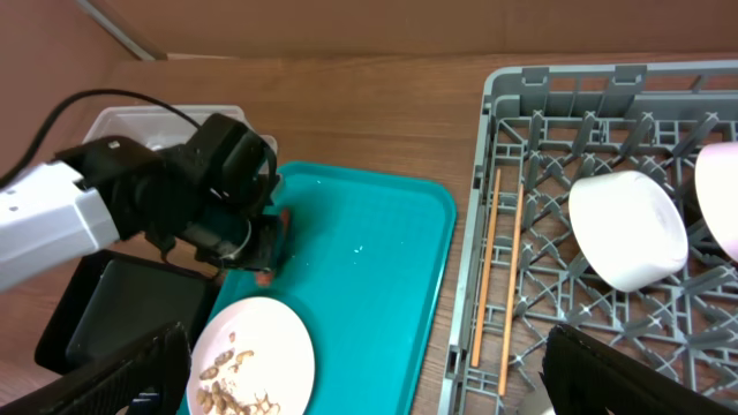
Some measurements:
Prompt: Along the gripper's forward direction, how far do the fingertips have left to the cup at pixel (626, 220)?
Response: 22.1 centimeters

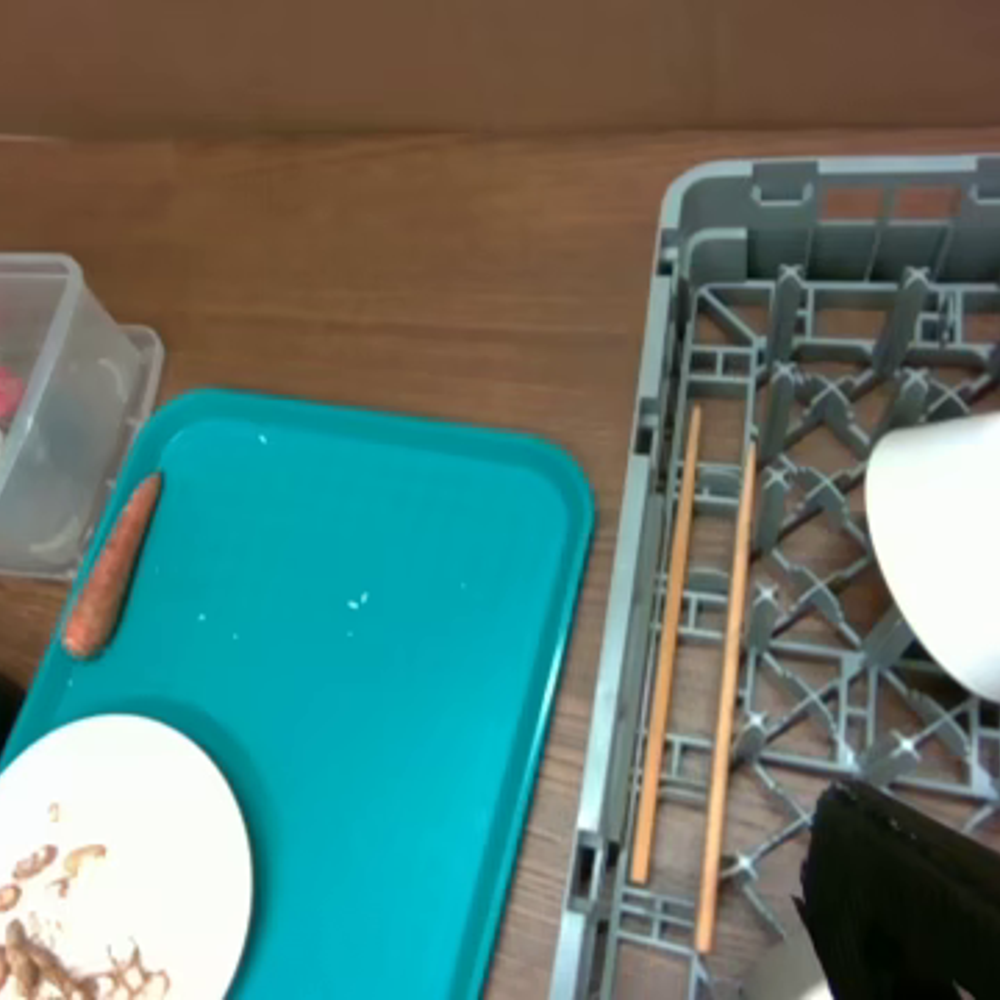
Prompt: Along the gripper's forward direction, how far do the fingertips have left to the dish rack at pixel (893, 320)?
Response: 36.3 centimeters

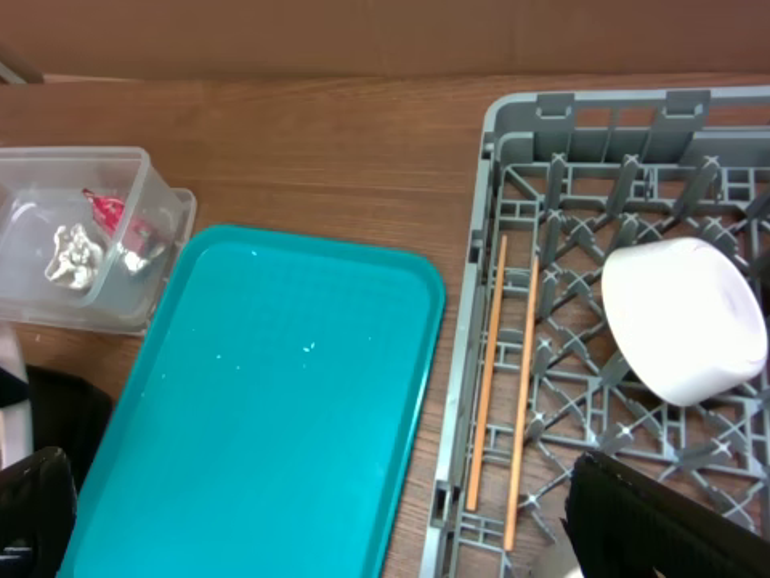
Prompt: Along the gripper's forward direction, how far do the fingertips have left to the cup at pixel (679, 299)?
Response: 22.5 centimeters

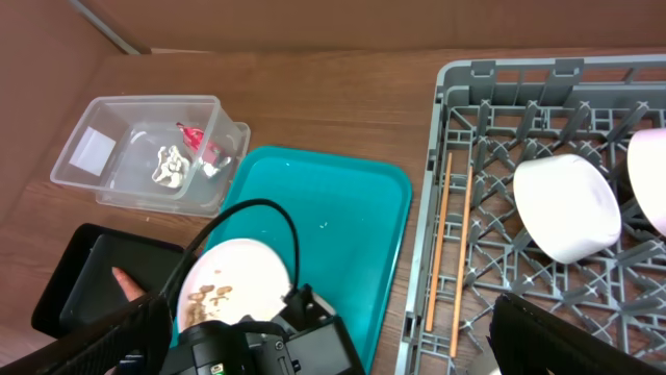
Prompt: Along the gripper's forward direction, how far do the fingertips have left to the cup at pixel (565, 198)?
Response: 22.2 centimeters

